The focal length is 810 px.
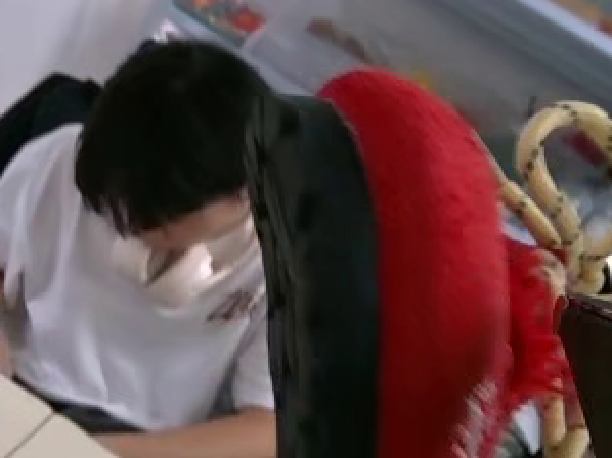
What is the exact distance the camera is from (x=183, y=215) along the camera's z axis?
0.862 meters

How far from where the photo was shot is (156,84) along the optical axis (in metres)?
0.842

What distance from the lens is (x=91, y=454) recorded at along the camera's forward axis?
0.723 m

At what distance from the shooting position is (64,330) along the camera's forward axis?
3.022 ft

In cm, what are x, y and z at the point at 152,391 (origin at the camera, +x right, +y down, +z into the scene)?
(-19.0, 20.2, 98.0)

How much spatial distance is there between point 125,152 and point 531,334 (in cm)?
76.0

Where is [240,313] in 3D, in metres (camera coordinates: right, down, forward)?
(-0.081, 0.105, 0.992)

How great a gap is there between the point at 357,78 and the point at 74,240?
0.858 metres

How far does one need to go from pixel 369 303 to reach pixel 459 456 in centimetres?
2.4

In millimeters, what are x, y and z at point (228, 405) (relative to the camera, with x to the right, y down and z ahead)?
(-99, 225, 1015)

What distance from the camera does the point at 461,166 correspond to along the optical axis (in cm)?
11.4

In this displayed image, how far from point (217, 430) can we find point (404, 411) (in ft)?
2.814

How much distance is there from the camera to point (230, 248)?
96.1 centimetres

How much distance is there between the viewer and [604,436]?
0.324 feet

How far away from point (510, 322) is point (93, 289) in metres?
0.874

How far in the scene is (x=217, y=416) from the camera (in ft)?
3.324

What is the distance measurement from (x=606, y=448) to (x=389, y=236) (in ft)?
0.118

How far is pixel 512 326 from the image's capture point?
0.121m
